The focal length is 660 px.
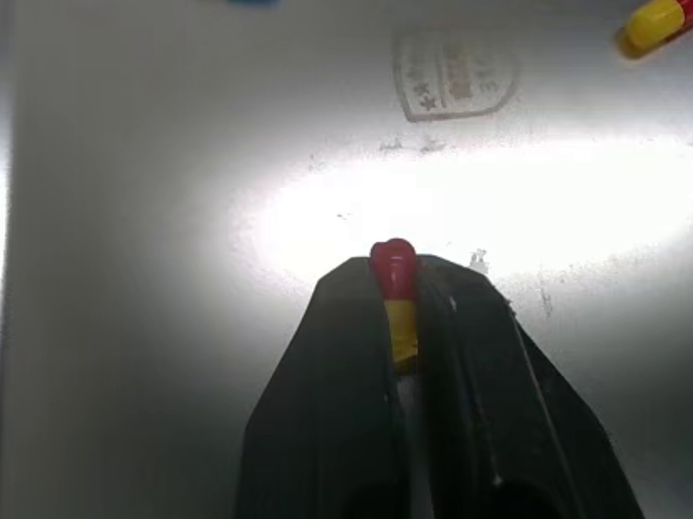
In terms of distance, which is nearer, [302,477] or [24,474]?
[302,477]

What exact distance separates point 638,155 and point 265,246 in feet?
0.222

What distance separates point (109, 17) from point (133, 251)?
4.8cm

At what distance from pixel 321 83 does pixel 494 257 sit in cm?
4.5

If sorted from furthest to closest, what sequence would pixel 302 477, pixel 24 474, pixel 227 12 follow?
pixel 227 12 → pixel 24 474 → pixel 302 477

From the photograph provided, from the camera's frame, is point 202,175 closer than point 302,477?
No

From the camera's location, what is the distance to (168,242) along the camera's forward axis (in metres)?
0.113

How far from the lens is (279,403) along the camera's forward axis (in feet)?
0.229

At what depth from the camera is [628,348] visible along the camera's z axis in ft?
0.352

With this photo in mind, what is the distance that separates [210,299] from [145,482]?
0.030 m

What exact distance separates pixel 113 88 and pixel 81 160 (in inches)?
0.60

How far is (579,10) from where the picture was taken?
4.89 inches

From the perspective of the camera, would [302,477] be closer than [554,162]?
Yes

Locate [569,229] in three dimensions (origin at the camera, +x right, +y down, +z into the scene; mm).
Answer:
(38, -5, 113)

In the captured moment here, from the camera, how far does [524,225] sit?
11.3 centimetres

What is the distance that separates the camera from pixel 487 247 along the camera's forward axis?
0.113 metres

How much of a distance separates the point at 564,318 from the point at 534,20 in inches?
2.25

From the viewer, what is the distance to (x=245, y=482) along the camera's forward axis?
63mm

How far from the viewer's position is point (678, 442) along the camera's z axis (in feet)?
0.340

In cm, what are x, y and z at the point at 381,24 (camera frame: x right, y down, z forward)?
(0.7, -4.5, 12.4)

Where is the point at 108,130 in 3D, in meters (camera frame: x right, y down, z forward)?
(-0.044, -0.024, 0.118)

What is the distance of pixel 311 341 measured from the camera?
0.077 metres

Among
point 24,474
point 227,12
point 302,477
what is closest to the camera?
point 302,477
